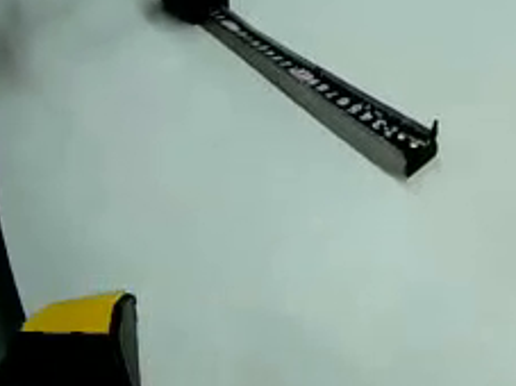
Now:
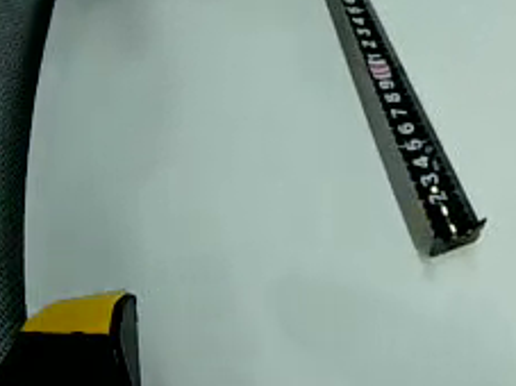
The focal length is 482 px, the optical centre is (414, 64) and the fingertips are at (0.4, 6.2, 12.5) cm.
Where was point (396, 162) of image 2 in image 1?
[348, 125]
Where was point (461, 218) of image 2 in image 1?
[416, 136]
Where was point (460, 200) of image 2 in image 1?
[409, 125]
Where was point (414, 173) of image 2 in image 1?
[366, 124]
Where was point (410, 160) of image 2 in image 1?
[358, 118]
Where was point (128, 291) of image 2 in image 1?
[127, 292]
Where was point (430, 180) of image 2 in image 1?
[380, 124]
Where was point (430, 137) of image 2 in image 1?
[365, 98]
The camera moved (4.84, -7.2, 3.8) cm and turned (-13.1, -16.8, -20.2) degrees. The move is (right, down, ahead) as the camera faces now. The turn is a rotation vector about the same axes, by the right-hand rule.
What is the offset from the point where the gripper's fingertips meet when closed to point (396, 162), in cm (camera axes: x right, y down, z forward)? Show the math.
In image 1: (348, 125)
Lens distortion: small
Without the rotation = (348, 125) rotated by (13.1, 16.8, 20.2) degrees = (490, 14)
Parallax in y = 14 − 162 = -148 px
Pixels from centre = 14 − 64 = -50 px
Depth = (focal length × move down − pixels from centre × move ahead) ÷ parallax = (482 × (-7.2) − (-50) × 3.8) ÷ (-148) = (-3470.4 − (-190)) ÷ (-148) = -3280.4 ÷ (-148) = 22.2 cm
Right of the camera = (x − centre x) × depth ÷ focal length = (396 − 414) × 22.2 ÷ 482 = -0.8 cm
Down from the camera = (y − centre y) × depth ÷ focal length = (162 − 64) × 22.2 ÷ 482 = 4.5 cm
From the fingertips = (right, down, depth) − fingertips = (-0.8, 4.5, 22.2) − (0.4, 6.2, 12.5) = (-1.2, -1.7, 9.7) cm
Would the fingertips close on that exact spot? no
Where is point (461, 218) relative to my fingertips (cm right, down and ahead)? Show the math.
In image 1: (416, 136)
Lens distortion: small
Without the rotation = (416, 136) rotated by (13.1, 16.8, 20.2) degrees = (552, 49)
Parallax in y = 49 − 218 = -169 px
Pixels from centre = 49 − 64 = -15 px
Depth = (focal length × move down − pixels from centre × move ahead) ÷ parallax = (482 × (-7.2) − (-15) × 3.8) ÷ (-169) = (-3470.4 − (-57)) ÷ (-169) = -3413.4 ÷ (-169) = 20.2 cm
Right of the camera ≈ 2.1 cm
Down from the camera ≈ 6.7 cm
From the fingertips = (right, down, depth) − fingertips = (2.1, 6.7, 20.2) − (0.4, 6.2, 12.5) = (1.7, 0.5, 7.7) cm
Would the fingertips close on that exact spot? no
